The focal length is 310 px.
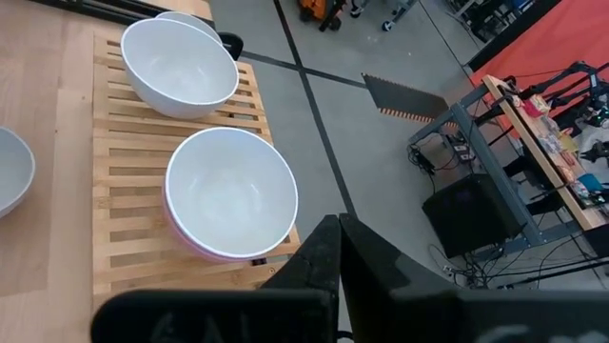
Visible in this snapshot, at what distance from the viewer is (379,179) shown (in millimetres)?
2315

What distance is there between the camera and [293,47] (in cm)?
259.7

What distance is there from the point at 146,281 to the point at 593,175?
9.047 ft

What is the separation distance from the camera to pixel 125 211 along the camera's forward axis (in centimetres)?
34.8

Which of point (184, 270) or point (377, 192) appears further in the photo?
point (377, 192)

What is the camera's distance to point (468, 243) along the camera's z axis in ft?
7.130

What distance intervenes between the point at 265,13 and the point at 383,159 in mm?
1592

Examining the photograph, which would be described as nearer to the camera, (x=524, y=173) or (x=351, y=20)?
(x=524, y=173)

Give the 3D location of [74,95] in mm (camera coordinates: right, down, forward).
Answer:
(-421, -141, 553)

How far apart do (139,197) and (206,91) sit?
17.9 cm

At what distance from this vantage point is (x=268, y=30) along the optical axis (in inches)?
99.58

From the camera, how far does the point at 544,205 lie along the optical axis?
6.813 ft

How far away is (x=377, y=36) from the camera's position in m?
3.638

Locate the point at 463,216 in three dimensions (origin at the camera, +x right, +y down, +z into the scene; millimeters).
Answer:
(1121, 308, 2182)

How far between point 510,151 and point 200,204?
401.9 cm

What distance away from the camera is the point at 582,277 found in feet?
9.062

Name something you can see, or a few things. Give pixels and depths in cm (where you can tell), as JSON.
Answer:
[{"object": "white bowl", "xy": [179, 63], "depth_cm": 45.0}, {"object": "pink bowl", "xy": [206, 245]}]

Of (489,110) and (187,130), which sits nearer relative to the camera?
(187,130)
